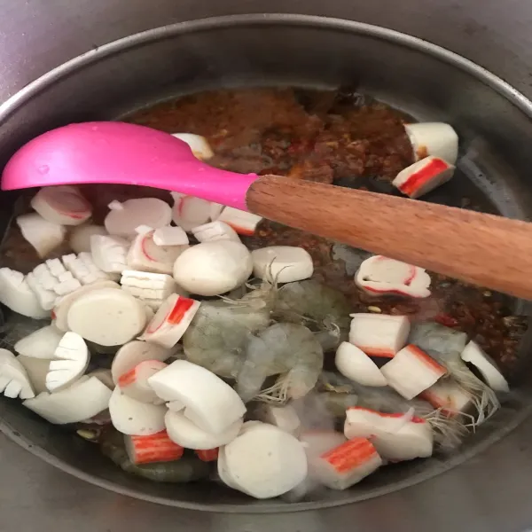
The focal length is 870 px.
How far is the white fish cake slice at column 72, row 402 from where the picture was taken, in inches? 14.0 in
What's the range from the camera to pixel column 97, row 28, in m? 0.424 m
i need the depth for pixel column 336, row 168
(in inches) 16.8 in
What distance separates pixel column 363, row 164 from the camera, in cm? 42.7 cm
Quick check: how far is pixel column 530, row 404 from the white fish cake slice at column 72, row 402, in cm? 18.4 cm
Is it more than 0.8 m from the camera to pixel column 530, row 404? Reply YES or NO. NO
